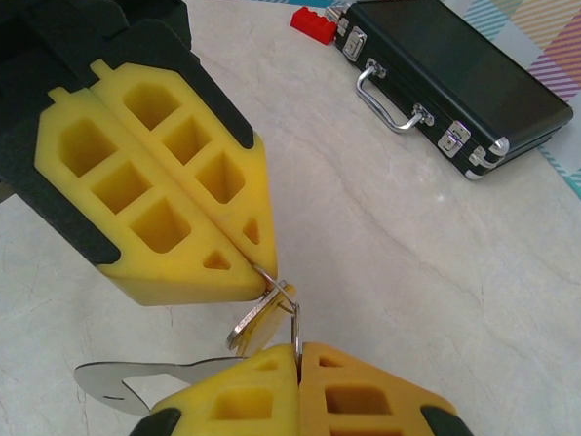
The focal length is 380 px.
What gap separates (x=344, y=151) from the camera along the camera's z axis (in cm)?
44.4

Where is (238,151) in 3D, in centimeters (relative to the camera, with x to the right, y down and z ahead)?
(-1.3, -1.7, 9.8)

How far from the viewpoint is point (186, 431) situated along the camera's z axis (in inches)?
2.30

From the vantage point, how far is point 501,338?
352 millimetres

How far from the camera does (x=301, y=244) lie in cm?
35.4

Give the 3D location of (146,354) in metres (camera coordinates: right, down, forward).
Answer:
(-0.100, 0.095, 0.264)

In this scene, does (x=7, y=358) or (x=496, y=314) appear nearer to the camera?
(x=7, y=358)

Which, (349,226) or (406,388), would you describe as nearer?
(406,388)

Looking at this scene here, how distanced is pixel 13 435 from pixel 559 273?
51.1 cm

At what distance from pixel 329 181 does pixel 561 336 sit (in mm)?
279

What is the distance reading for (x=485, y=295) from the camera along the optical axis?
0.38 metres

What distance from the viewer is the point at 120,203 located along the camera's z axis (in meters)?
0.09

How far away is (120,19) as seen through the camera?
94mm

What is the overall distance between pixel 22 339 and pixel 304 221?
0.24 m

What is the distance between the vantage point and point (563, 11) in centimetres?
55.4

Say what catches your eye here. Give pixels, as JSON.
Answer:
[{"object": "thin wire ring", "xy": [295, 329]}, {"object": "keyring", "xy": [265, 319]}]

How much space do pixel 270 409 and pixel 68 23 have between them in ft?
0.31

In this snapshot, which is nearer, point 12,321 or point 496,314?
point 12,321
